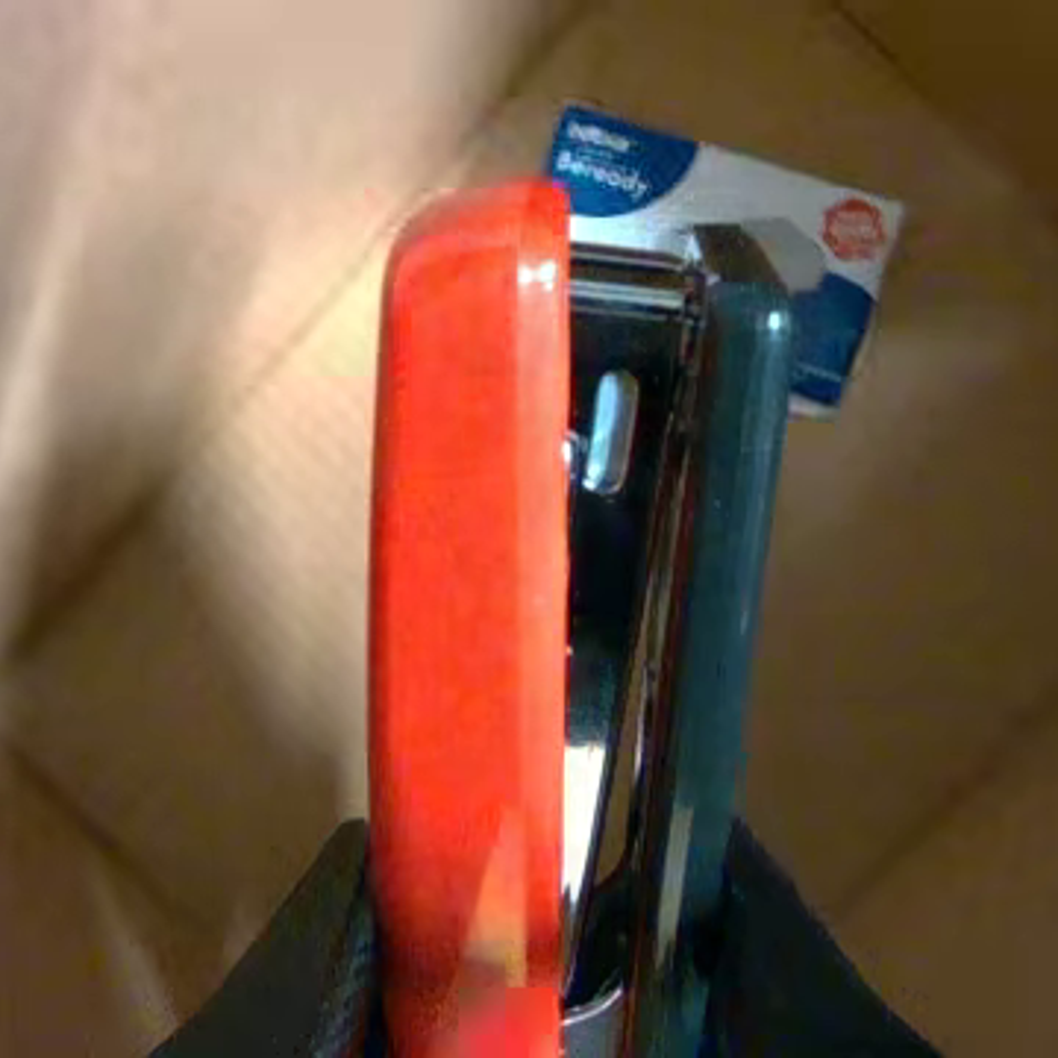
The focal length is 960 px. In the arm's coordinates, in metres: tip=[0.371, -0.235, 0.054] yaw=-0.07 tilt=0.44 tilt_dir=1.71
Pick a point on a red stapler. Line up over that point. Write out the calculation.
Red stapler: pixel (480, 615)
Where the gripper would land: (546, 869)
Error right in the image ≈ -0.001 m
Error up in the image ≈ 0.030 m
Image right, in the arm's axes = (cos(yaw), sin(yaw)) = (cos(-0.07), sin(-0.07)) = (0.998, -0.070)
Image up, in the arm's axes = (-sin(yaw), cos(yaw)) = (0.070, 0.998)
Move = error right × image right + error up × image up = -0.001 × (0.998, -0.070) + 0.030 × (0.070, 0.998) = (0.001, 0.030) m
New position = tip + move = (0.371, -0.235) + (0.001, 0.030) = (0.372, -0.205) m
Length of the move = √(0.001² + 0.030²) = 0.030 m
Lined up before moving (within 0.02 m)? 0.030 ≥ 0.02, so no
